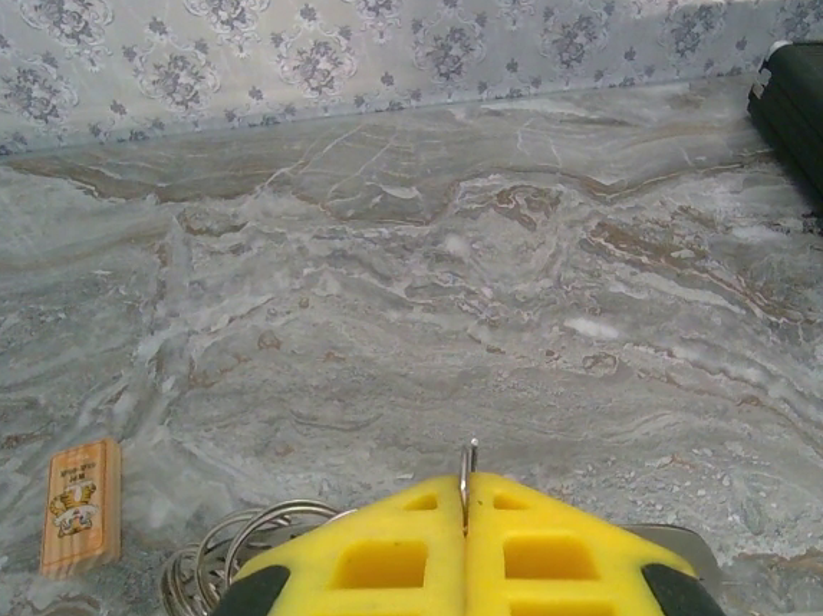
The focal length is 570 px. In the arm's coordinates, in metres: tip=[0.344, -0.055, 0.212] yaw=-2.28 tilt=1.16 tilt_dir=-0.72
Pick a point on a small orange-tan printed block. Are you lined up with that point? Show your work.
Small orange-tan printed block: pixel (81, 503)
Going straight down, the gripper lands: below the picture
Offset right in the picture: about -0.185 m
Offset up in the picture: about 0.068 m
Picture right, in the arm's axes = (cos(yaw), sin(yaw)) = (cos(-2.28), sin(-2.28)) = (-0.651, -0.759)
Picture up, in the arm's axes = (-sin(yaw), cos(yaw)) = (0.759, -0.651)
Move = offset right * picture right + offset up * picture up = -0.185 * (-0.651, -0.759) + 0.068 * (0.759, -0.651) = (0.172, 0.096) m
Target = tip + move = (0.344, -0.055) + (0.172, 0.096) = (0.516, 0.041) m
Length of the move = sqrt(0.172^2 + 0.096^2) = 0.197 m
Lined up (within 0.02 m)? 0.197 >= 0.02, so no
